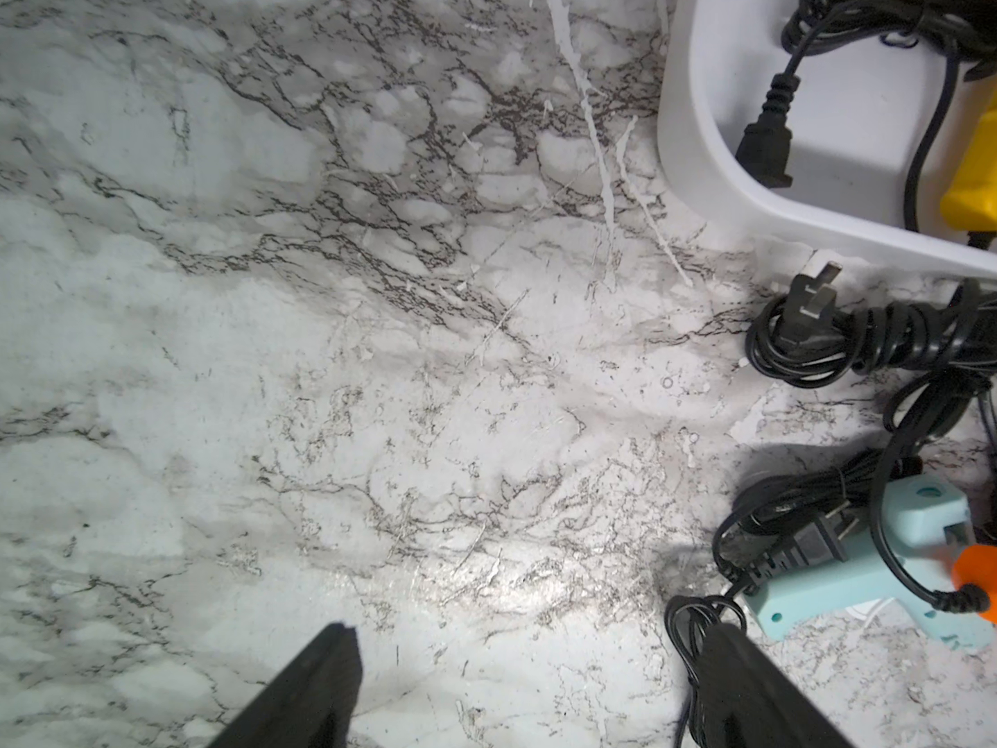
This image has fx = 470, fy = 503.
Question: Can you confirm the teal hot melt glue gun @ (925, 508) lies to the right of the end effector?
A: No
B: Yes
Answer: B

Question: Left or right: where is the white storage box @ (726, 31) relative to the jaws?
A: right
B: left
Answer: A

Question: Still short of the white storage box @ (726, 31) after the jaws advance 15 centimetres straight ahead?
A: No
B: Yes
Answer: B

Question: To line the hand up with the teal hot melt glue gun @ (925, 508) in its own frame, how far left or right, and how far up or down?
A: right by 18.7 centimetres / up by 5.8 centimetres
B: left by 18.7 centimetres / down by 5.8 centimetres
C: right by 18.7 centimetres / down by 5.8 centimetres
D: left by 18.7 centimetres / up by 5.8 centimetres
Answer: C

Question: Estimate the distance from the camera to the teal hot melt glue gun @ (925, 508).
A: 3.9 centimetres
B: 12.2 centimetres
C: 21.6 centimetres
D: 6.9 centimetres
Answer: C

